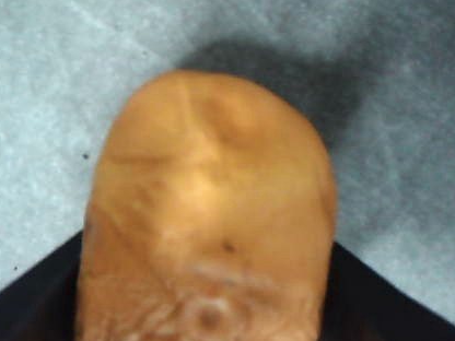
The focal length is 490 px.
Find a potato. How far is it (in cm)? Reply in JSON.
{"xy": [207, 186], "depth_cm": 8.3}
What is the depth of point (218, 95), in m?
0.09
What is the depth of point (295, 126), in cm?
9.4
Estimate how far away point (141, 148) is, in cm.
8.9
